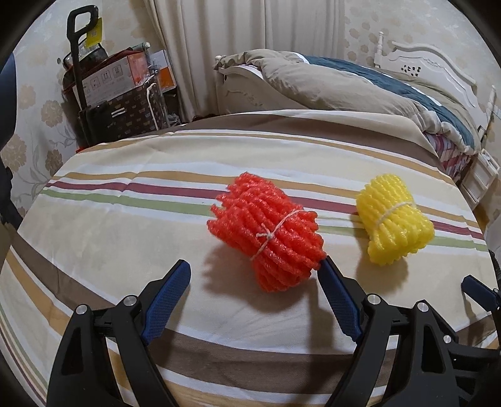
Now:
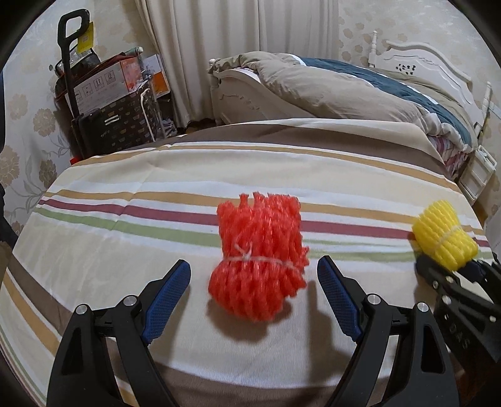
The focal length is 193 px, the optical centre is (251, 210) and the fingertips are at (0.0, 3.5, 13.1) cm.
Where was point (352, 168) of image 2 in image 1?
[339, 154]
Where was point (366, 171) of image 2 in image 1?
[354, 158]
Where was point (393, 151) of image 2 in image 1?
[383, 141]
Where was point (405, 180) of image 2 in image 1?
[394, 168]
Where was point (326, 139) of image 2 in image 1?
[316, 129]
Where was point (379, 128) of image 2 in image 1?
[369, 120]
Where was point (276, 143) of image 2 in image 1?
[269, 131]
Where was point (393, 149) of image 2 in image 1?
[383, 139]
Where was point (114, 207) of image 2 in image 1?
[117, 185]
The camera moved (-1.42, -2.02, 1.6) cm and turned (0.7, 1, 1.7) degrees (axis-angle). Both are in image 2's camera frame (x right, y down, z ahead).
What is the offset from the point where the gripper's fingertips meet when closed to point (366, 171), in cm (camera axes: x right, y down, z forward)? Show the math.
Same point in image 1: (354, 158)
Lens distortion: too large to triangulate
Estimated depth ≈ 19.7 cm
Right of the camera ≈ 13.7 cm
Down from the camera ≈ -4.7 cm
Offset = (right, down, depth) - fingertips = (13.7, -4.7, 19.7) - (0.0, 3.5, 13.1) = (13.7, -8.2, 6.6) cm
Would closing now pinch that exact spot? no
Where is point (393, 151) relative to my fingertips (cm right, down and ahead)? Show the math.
Same point in image 1: (383, 141)
Lens distortion: too large to triangulate
Estimated depth ≈ 21.3 cm
Right of the camera ≈ 20.6 cm
Down from the camera ≈ -8.6 cm
Offset = (right, down, depth) - fingertips = (20.6, -8.6, 21.3) - (0.0, 3.5, 13.1) = (20.6, -12.1, 8.2) cm
Would closing now pinch that exact spot? no
